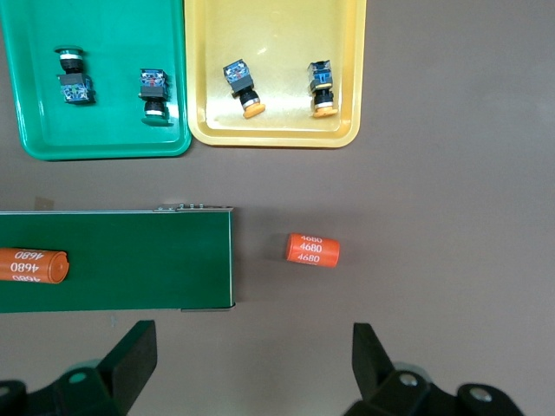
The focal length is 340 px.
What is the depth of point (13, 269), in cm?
45.7
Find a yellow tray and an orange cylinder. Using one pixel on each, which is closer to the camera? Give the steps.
Yellow tray: at (284, 35), depth ≈ 51.8 cm
Orange cylinder: at (22, 264), depth ≈ 45.7 cm
Compare the depths: 45.7 < 51.8
Answer: orange cylinder
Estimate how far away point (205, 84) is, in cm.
52.2
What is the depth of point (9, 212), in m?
0.475
